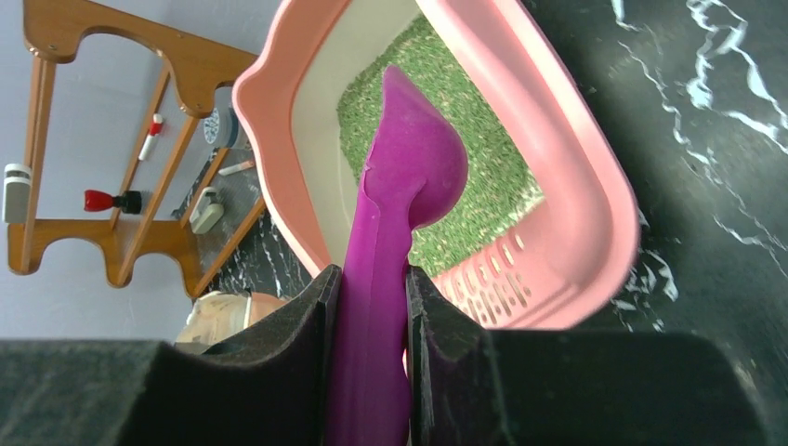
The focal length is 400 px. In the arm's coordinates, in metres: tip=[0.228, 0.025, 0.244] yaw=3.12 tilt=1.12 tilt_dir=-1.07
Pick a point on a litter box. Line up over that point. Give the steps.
Litter box: at (545, 274)
Spot straight below the gripper: (543, 258)
Offset right in the picture ≈ 0.000 m
Offset up in the picture ≈ -0.010 m
Picture right, in the arm's axes = (cos(yaw), sin(yaw)) = (cos(3.12), sin(3.12)) = (-1.000, 0.022)
Picture up, in the arm's axes = (-sin(yaw), cos(yaw)) = (-0.022, -1.000)
Move = offset right × picture right + offset up × picture up = 0.000 × (-1.000, 0.022) + (-0.010) × (-0.022, -1.000) = (0.000, 0.010) m
New position = tip + move = (0.228, 0.025) + (0.000, 0.010) = (0.228, 0.035) m
Length of the move = √(0.000² + 0.010²) = 0.010 m
Lined up already (within 0.02 m)? 0.010 < 0.02, so yes
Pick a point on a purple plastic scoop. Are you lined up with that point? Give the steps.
Purple plastic scoop: at (414, 176)
Spot straight below the gripper: (543, 258)
Offset right in the picture ≈ -0.002 m
Offset up in the picture ≈ 0.040 m
Picture right, in the arm's axes = (cos(yaw), sin(yaw)) = (cos(3.12), sin(3.12)) = (-1.000, 0.022)
Picture up, in the arm's axes = (-sin(yaw), cos(yaw)) = (-0.022, -1.000)
Move = offset right × picture right + offset up × picture up = -0.002 × (-1.000, 0.022) + 0.040 × (-0.022, -1.000) = (0.001, -0.040) m
New position = tip + move = (0.228, 0.025) + (0.001, -0.040) = (0.229, -0.015) m
Length of the move = √(0.001² + (-0.040)²) = 0.040 m
Lined up (within 0.02 m)? 0.040 ≥ 0.02, so no
